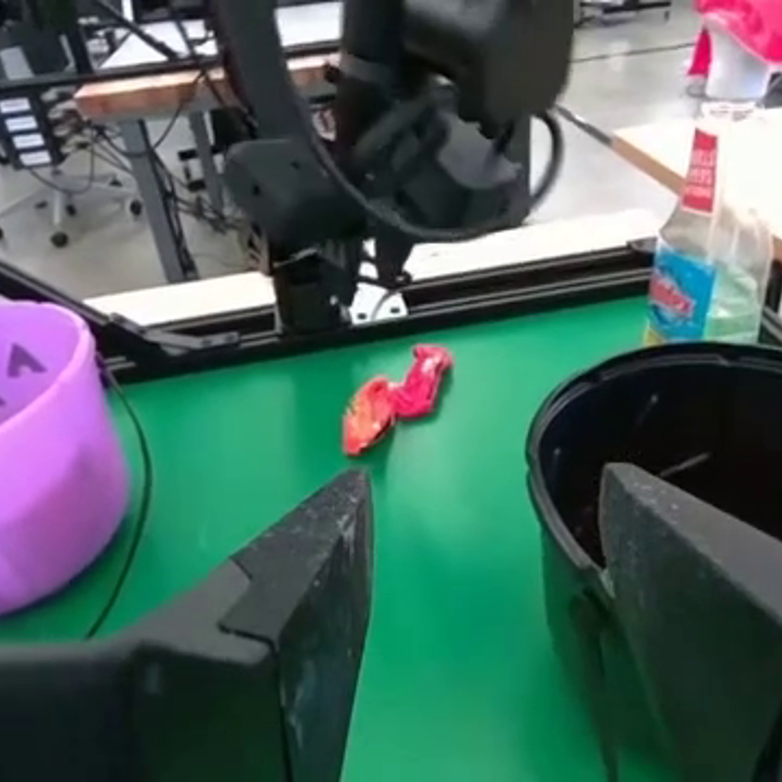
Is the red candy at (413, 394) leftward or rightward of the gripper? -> The red candy at (413, 394)? left.
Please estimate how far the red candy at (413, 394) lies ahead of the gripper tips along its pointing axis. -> About 41.0 centimeters.
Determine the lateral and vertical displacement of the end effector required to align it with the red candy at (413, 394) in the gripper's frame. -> The sideways and vertical offset from the gripper's axis to the red candy at (413, 394) is 1.3 centimeters to the left and 14.1 centimeters down.
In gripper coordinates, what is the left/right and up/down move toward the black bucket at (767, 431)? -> Move the gripper 16.8 centimeters to the right and 9.1 centimeters down.
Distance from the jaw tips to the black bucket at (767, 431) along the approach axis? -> It's 23.2 centimeters.
